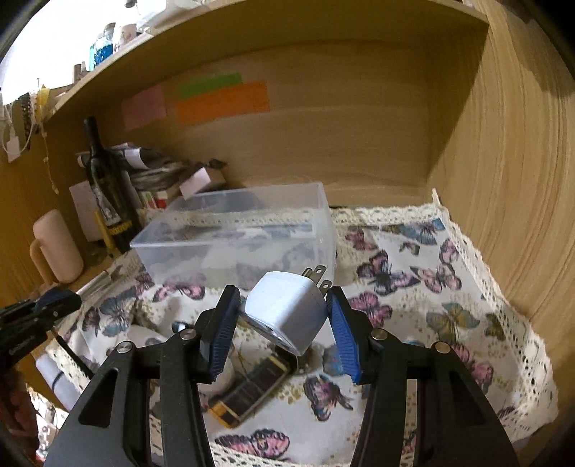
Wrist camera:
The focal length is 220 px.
Between the surface at (346, 354) and the surface at (221, 77), which is nearer the lens? the surface at (346, 354)
From this vantage point, how far off is the surface at (238, 116)? 38.5 cm
What's the range from the camera to the surface at (122, 105)? 38.0 cm
